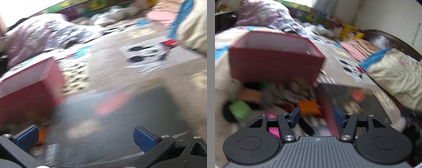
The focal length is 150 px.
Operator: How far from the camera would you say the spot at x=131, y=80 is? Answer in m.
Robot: 0.428 m
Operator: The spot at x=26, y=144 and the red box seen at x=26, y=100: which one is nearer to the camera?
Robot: The spot at x=26, y=144
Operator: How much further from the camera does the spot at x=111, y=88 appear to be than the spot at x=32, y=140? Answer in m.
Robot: 0.323 m
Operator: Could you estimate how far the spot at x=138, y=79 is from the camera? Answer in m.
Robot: 0.421 m
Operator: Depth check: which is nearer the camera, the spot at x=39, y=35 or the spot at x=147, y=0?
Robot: The spot at x=39, y=35
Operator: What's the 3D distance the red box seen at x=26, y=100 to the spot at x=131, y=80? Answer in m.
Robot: 0.304 m
